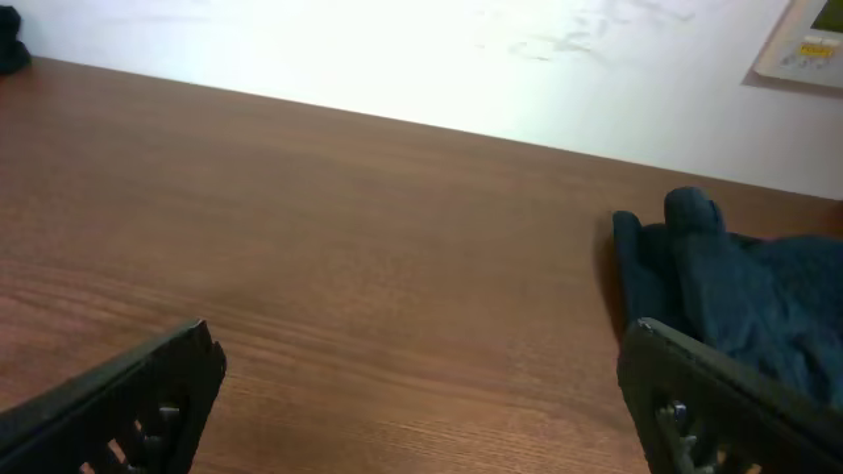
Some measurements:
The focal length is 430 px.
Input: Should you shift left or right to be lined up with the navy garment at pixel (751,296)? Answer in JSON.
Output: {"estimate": "right"}
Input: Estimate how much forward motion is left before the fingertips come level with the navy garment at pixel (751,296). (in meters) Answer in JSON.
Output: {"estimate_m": 0.180}
